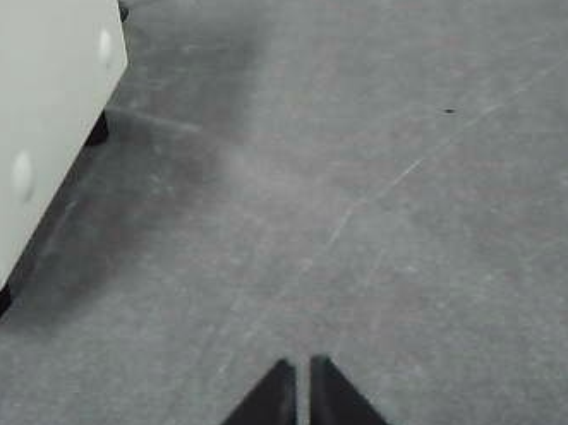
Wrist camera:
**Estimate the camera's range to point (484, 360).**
approximately 0.284 metres

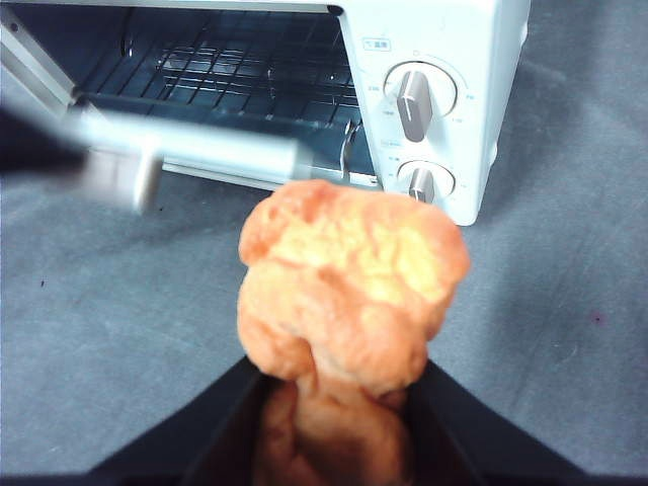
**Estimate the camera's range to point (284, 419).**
approximately 0.092 metres

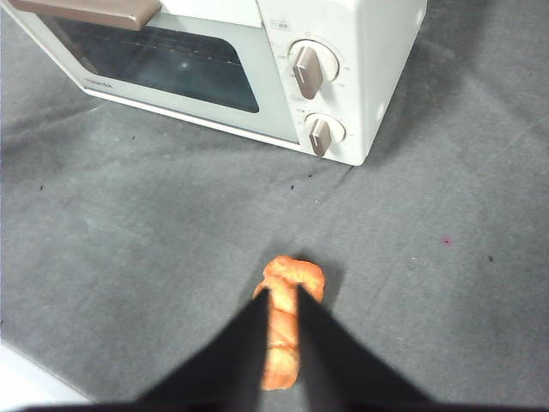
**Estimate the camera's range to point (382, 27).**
approximately 0.272 metres

